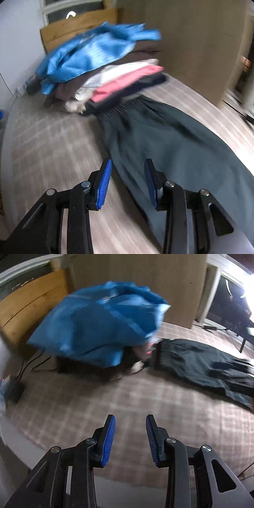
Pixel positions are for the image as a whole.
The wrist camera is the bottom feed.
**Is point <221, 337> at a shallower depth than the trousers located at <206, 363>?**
no

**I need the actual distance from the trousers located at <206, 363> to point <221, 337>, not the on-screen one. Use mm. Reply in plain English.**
Point <221, 337> lies at a distance from the trousers located at <206, 363> of about 270 mm.

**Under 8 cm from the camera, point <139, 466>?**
no

